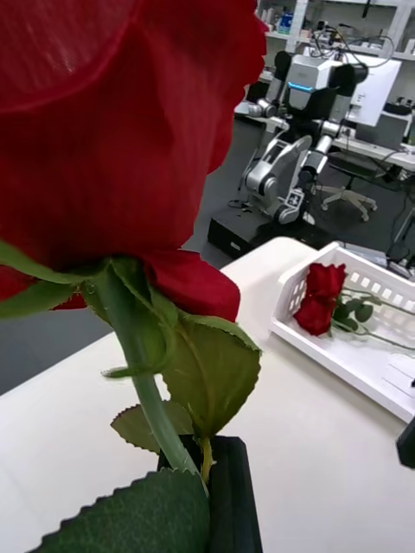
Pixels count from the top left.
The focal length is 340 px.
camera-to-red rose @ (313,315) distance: 26.7 inches.
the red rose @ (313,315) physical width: 2.7 inches.
